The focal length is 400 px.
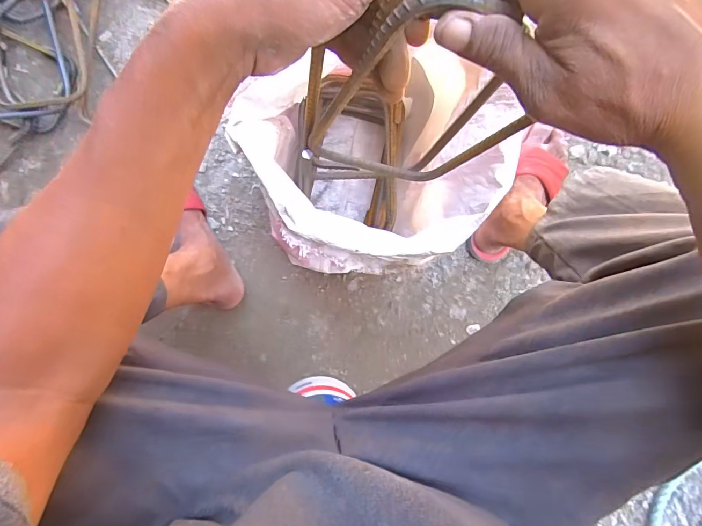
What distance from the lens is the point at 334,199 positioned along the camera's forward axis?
28.49 inches

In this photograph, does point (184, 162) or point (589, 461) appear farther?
point (589, 461)

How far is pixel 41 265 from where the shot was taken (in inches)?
7.84

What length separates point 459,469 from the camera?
0.34 meters

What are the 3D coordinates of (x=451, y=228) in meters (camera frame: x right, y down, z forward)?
(0.109, -0.038, 0.434)

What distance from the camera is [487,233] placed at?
2.310 ft

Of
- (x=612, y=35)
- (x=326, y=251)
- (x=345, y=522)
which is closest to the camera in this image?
(x=612, y=35)

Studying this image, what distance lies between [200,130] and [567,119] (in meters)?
0.19

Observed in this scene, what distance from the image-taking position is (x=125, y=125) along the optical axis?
0.20m

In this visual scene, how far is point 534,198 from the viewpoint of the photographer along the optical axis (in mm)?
650

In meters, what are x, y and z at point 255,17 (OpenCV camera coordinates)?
(-0.047, -0.121, 0.196)

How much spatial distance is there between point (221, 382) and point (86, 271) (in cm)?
18.0

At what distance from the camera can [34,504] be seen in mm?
210

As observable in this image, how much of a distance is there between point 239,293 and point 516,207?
475 millimetres

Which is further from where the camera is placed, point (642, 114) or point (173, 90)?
point (173, 90)

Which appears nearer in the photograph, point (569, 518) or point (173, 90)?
point (173, 90)

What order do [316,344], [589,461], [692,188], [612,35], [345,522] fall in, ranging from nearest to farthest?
[612,35] < [692,188] < [345,522] < [589,461] < [316,344]

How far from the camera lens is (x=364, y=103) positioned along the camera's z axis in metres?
0.66

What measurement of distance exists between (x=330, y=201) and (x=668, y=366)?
1.806ft

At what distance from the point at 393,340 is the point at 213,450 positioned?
0.47 metres

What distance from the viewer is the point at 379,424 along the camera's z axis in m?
0.35

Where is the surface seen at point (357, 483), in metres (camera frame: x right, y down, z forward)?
(0.004, 0.160, 0.289)

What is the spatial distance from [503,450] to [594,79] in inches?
11.28
